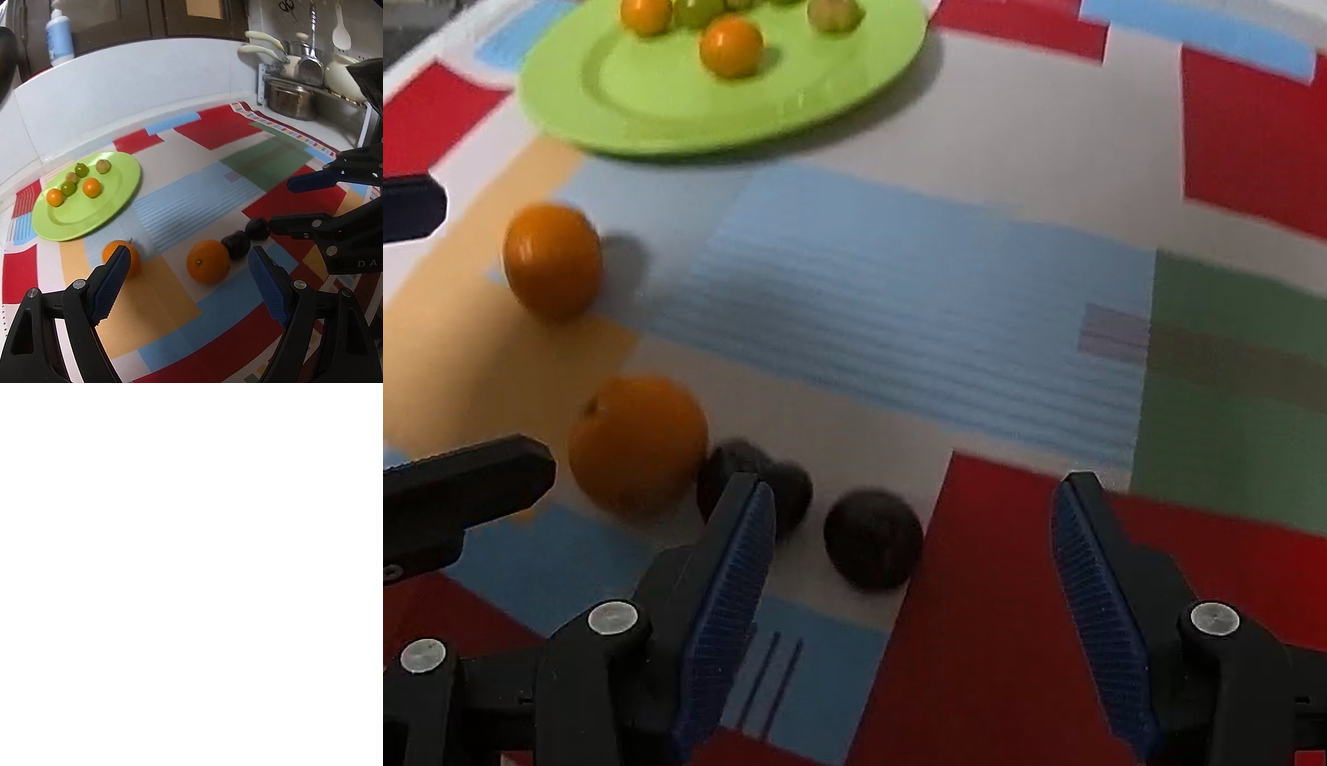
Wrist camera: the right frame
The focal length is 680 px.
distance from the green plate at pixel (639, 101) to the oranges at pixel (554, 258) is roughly 13.2 centimetres
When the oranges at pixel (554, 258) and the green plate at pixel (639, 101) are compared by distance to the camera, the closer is the oranges.
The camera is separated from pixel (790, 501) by 17.1 centimetres.
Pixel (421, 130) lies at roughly 30.5 centimetres from the camera.
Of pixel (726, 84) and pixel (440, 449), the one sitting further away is pixel (726, 84).
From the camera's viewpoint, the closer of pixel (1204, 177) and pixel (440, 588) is pixel (440, 588).
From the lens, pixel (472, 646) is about 16.7 centimetres away.
